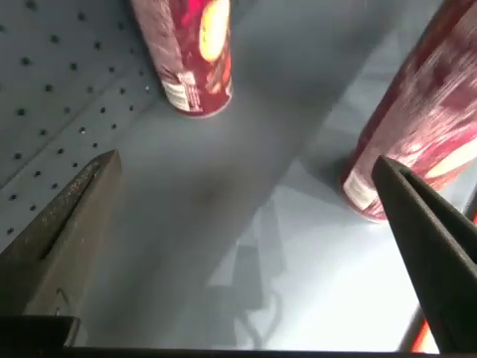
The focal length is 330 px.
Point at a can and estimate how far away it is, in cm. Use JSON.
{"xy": [184, 25], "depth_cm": 21.5}
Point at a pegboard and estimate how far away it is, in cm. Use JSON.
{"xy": [29, 81], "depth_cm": 21.4}
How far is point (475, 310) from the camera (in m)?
0.07
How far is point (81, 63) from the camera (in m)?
0.24
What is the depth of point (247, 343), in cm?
23.2
